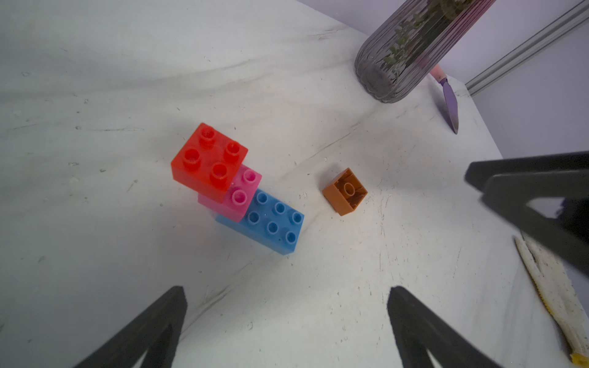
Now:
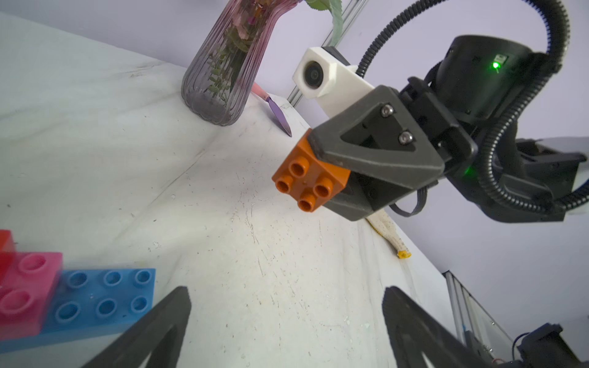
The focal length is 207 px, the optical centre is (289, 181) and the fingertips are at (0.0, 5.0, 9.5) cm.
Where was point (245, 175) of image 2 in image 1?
[391, 162]
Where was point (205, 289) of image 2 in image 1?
[329, 251]
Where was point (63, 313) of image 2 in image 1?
[251, 216]
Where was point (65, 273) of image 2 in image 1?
[257, 190]
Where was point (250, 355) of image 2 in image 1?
[349, 332]
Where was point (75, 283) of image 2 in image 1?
[260, 200]
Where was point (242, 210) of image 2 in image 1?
[378, 197]
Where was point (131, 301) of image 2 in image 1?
[286, 232]
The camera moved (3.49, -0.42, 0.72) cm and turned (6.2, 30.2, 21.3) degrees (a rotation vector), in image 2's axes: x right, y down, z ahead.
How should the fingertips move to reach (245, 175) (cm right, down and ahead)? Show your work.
Same point in image 1: (391, 162)
Lens distortion: small
With the camera's turn undone = (391, 162) rotated by (-6.2, -30.2, -21.3) degrees = (268, 172)
Disparity in x = 268 - 245 = 23 px
Pixels from centre = 268 - 289 = -21 px
Depth = (focal length * move right - pixels from centre * move ahead) / disparity = (207 * 3.49 - (-21) * 0.72) / 23 = (722.43 - (-15.12)) / 23 = 737.55 / 23 = 32.1 cm
Right of the camera: about -6.7 cm
Down from the camera: about -0.8 cm
From the fingertips = (right, down, depth) - fingertips = (-6.7, -0.8, 32.1) - (0.0, 5.0, 9.5) = (-6.7, -5.8, 22.6) cm
Between the fingers? no
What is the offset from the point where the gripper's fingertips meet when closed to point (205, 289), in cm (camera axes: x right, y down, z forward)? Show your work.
Same point in image 1: (329, 251)
Lens distortion: small
With the camera's turn undone = (329, 251) rotated by (-6.2, -30.2, -21.3) degrees = (248, 278)
Disparity in x = 248 - 205 = 43 px
Pixels from centre = 248 - 289 = -41 px
Depth = (focal length * move right - pixels from centre * move ahead) / disparity = (207 * 3.49 - (-41) * 0.72) / 43 = (722.43 - (-29.52)) / 43 = 751.95 / 43 = 17.5 cm
Right of the camera: about -7.1 cm
Down from the camera: about 8.6 cm
From the fingertips = (right, down, depth) - fingertips = (-7.1, 8.6, 17.5) - (0.0, 5.0, 9.5) = (-7.1, 3.6, 8.0) cm
Between the fingers? no
